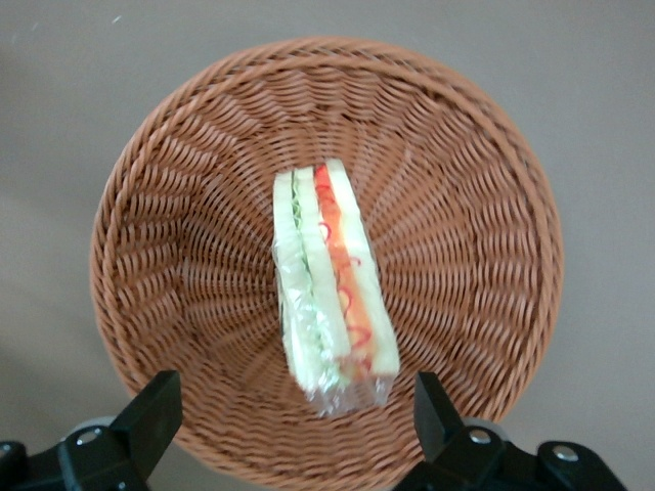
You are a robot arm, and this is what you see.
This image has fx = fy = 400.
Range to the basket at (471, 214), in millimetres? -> 282 mm.
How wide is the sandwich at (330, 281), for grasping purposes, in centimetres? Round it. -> 5 cm.
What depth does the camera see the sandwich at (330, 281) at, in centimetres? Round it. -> 20 cm.
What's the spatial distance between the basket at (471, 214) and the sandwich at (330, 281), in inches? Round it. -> 5 in.
